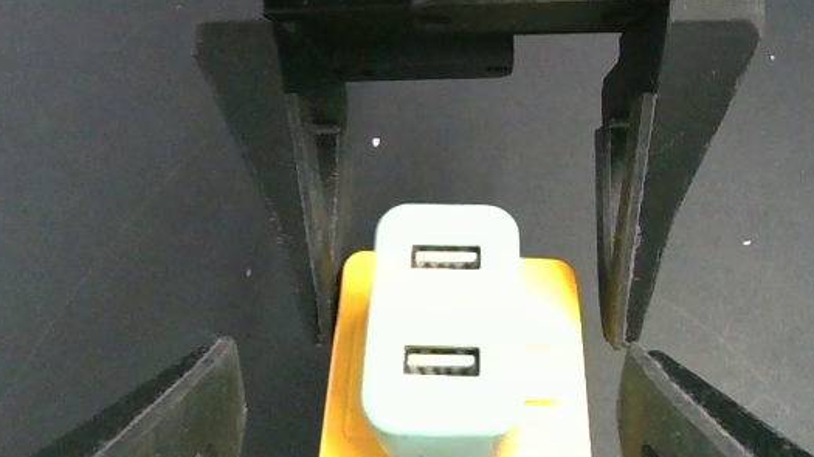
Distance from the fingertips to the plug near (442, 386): 0.3 centimeters.
